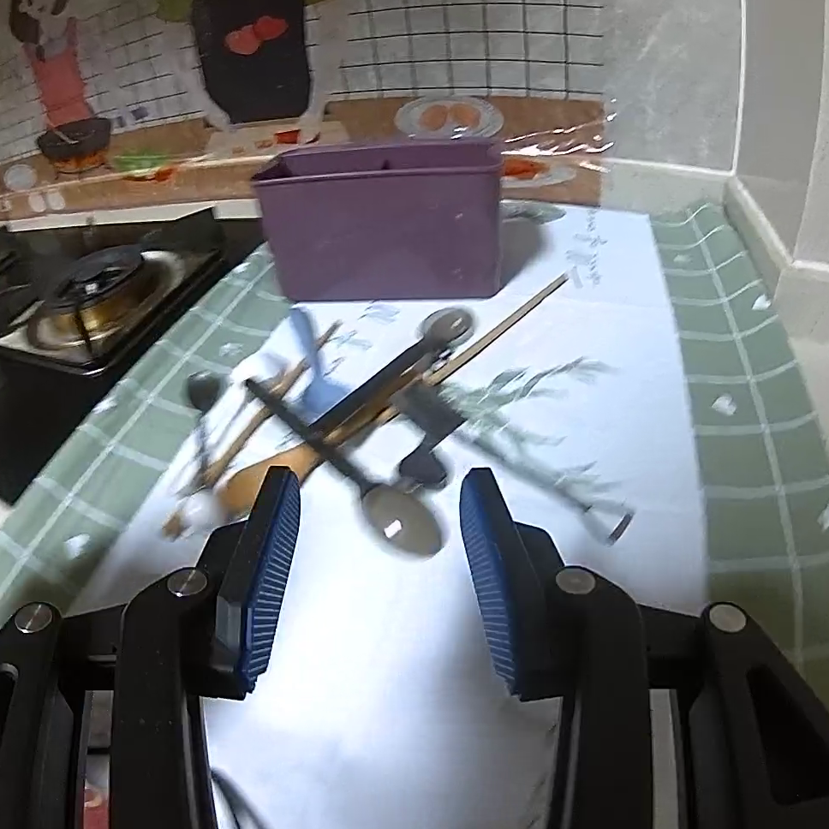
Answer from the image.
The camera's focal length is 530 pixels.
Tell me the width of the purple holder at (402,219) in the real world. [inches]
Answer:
Roughly 7.0 in.
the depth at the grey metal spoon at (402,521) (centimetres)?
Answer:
Roughly 24.9 cm.
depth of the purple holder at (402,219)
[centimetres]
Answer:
Roughly 37.1 cm.
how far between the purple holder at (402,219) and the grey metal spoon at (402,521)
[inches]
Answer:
Roughly 8.5 in.
